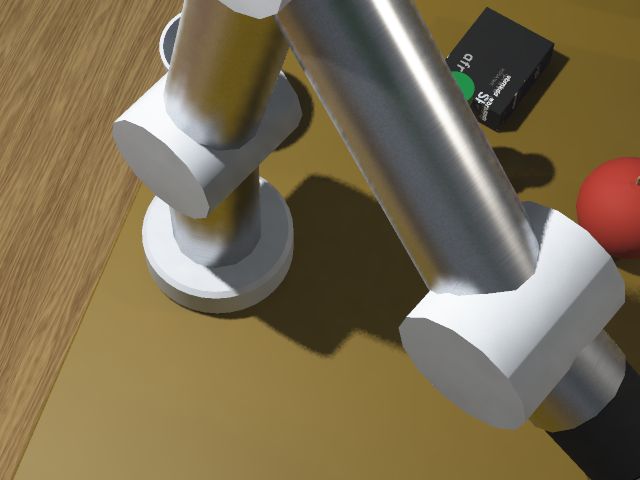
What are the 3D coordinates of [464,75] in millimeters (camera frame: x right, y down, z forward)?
(113, -129, 1234)

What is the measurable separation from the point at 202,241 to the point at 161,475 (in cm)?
18.3

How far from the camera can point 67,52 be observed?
2.250 meters

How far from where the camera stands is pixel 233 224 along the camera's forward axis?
1.203m

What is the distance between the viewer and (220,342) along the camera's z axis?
4.152ft

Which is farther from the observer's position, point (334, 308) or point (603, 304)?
point (334, 308)

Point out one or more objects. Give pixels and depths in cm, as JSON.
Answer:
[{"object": "box", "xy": [499, 64], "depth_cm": 136.2}]

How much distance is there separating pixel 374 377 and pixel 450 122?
42.1 centimetres

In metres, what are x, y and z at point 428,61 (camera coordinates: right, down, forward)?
(0.060, -0.098, 0.864)

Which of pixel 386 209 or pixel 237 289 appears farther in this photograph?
pixel 237 289

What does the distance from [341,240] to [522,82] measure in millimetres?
211

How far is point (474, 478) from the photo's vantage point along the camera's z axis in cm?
121.3

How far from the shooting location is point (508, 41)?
1374 millimetres

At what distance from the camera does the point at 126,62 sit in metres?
2.243

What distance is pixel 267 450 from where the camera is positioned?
1.222 meters

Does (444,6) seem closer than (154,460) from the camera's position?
No

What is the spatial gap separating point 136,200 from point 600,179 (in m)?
0.386

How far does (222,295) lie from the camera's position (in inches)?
49.19
